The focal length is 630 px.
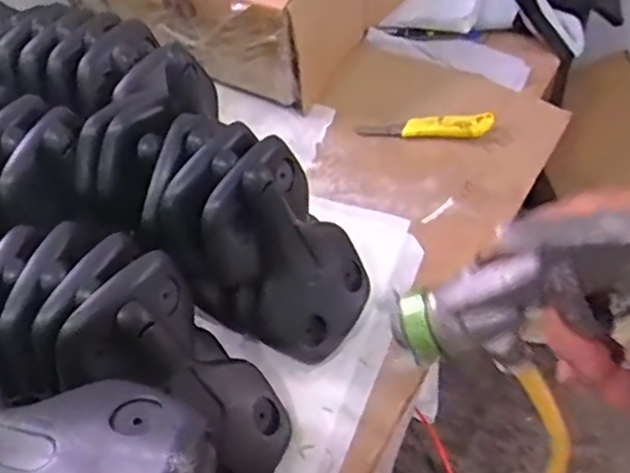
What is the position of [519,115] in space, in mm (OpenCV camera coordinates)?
(298, -176, 996)

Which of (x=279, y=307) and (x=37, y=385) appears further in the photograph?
(x=279, y=307)

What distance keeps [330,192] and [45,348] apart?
0.525 meters

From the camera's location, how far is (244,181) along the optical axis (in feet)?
2.103

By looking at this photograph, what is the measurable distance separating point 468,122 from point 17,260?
2.234 ft

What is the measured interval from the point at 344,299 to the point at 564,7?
2.651 feet

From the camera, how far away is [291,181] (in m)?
0.724

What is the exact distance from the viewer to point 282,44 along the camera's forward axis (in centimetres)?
94.4

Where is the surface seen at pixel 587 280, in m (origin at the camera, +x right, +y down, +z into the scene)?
(0.090, 0.016, 0.222)

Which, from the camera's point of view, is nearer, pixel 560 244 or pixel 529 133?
pixel 560 244

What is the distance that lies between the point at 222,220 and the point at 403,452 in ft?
3.145

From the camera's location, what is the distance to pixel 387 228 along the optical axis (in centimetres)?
88.0

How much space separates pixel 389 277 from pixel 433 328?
0.585 metres

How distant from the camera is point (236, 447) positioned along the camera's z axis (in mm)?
616

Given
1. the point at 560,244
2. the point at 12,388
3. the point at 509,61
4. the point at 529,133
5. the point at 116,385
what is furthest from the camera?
the point at 509,61

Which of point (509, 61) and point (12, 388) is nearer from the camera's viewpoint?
point (12, 388)

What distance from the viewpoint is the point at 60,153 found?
66.9 cm

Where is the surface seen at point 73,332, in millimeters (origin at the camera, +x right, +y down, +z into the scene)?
(-217, 86, 540)

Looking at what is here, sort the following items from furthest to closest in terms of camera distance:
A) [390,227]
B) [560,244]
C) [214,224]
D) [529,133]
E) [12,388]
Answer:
[529,133], [390,227], [214,224], [12,388], [560,244]

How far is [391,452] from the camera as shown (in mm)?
771

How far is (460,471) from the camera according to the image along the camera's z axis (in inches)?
55.13

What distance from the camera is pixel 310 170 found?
3.184 feet

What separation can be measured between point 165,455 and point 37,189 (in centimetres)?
40.8
